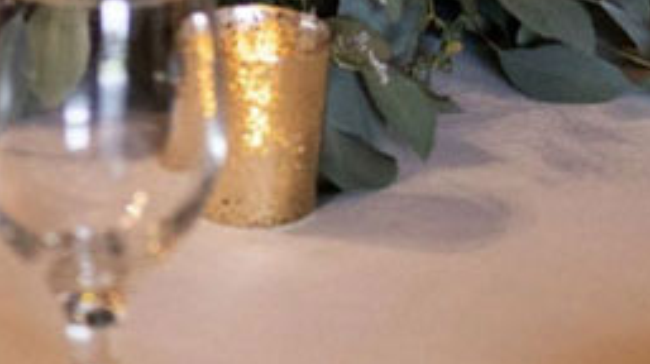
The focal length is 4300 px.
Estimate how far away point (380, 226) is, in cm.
161.2
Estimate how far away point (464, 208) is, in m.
1.628
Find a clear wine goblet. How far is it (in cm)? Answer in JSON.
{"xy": [94, 175], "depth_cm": 139.7}
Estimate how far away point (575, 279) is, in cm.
157.5
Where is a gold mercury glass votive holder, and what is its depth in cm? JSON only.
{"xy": [269, 115], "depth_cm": 159.0}
